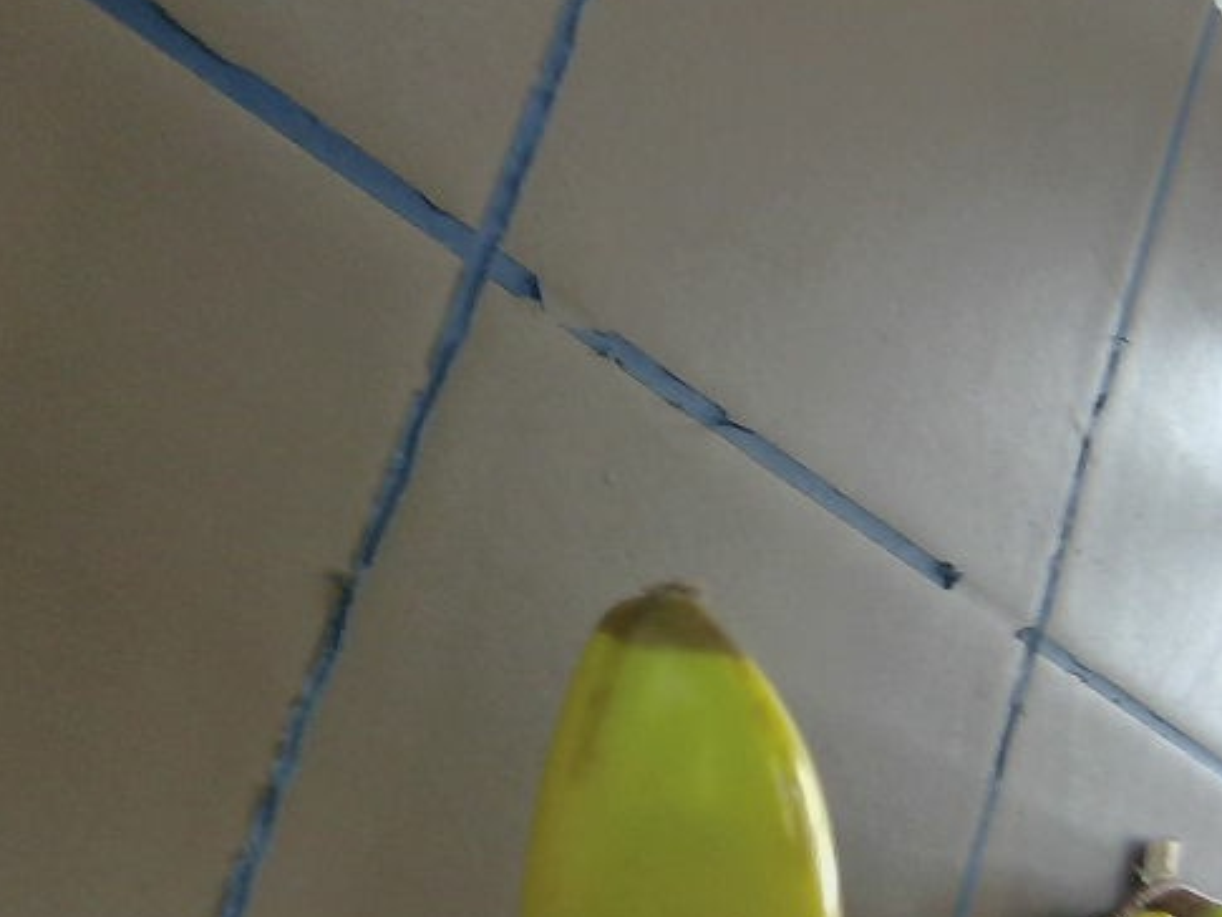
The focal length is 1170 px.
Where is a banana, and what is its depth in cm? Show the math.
Location: (681, 903)
Edge pixels: (532, 840), (830, 840)
Apparent size = 830 - 532 = 298 px
Physical size ≈ 3.7 cm
Depth = focal length * physical size / apparent size = 1170 * 3.7 / 298 = 14.5 cm
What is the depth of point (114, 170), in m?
0.292
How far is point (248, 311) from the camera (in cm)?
31.9
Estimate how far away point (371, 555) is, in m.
0.352
